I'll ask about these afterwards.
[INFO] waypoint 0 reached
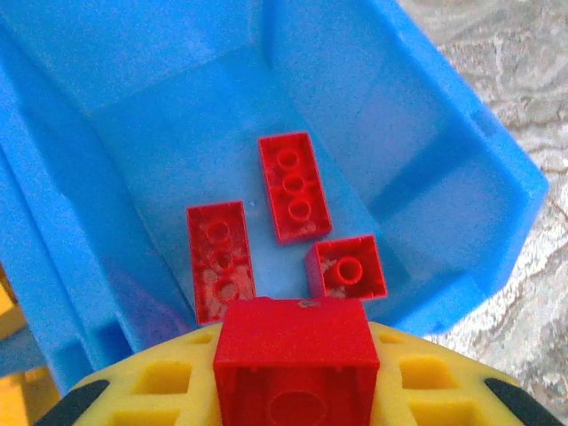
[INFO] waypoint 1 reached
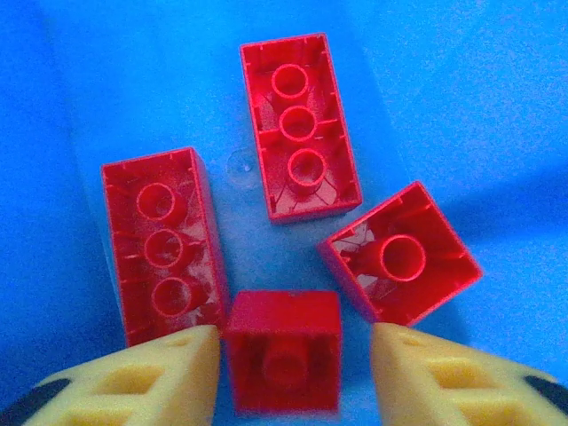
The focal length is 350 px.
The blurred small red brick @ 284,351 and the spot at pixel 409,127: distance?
10 centimeters
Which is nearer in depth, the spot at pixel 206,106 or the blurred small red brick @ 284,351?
the blurred small red brick @ 284,351
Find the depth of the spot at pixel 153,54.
14 centimeters
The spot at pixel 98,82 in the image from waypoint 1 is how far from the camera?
14 centimeters
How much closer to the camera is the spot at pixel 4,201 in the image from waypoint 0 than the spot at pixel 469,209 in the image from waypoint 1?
3 centimeters
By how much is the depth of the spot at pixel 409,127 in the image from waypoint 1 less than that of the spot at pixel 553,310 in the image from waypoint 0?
9 centimeters
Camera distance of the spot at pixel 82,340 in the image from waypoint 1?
10 centimeters
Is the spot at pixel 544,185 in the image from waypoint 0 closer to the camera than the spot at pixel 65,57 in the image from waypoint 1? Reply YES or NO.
YES
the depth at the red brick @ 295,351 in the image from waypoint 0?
7 centimeters
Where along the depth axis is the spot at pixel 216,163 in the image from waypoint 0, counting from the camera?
23 centimeters
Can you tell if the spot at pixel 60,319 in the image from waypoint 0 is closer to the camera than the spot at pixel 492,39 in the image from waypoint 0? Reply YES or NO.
YES
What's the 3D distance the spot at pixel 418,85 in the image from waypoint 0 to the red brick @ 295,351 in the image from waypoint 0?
11 centimeters
